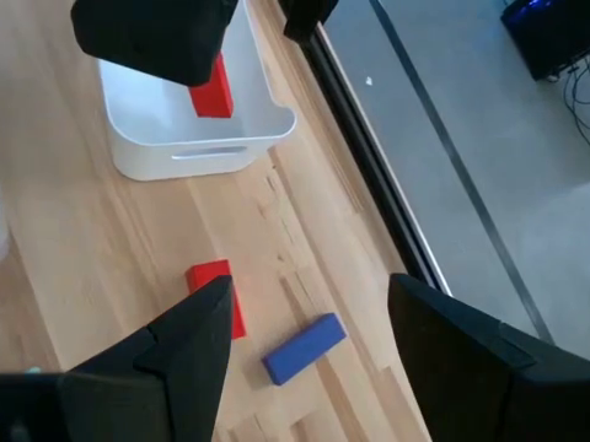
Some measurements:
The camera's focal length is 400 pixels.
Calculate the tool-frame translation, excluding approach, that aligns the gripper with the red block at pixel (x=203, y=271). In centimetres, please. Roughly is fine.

left 7 cm, then down 8 cm

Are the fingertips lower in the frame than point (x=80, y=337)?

no

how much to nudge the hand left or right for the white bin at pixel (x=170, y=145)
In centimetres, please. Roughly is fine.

left 8 cm

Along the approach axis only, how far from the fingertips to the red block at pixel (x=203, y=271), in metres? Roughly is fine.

approx. 0.17 m

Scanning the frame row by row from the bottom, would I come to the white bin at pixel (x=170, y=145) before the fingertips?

no

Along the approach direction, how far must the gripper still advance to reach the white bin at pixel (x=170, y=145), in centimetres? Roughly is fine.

approx. 17 cm

